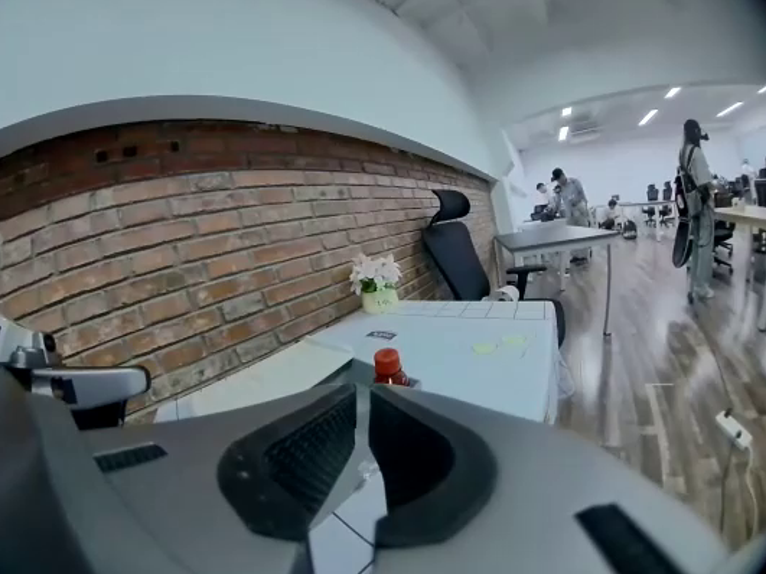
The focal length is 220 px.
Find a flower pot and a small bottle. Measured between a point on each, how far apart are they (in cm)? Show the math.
Flower pot: at (378, 302), depth ~ 71.5 cm
Small bottle: at (388, 371), depth ~ 24.0 cm
Difference across the image ~ 5.0 cm
Depth difference = 71.5 - 24.0 = 47.5 cm
Total distance = sqrt(difference across the image**2 + depth difference**2) = sqrt(5.0**2 + 47.5**2) = 47.8 cm
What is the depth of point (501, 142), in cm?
206.7
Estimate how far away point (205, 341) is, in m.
0.479
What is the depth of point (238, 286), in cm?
54.7
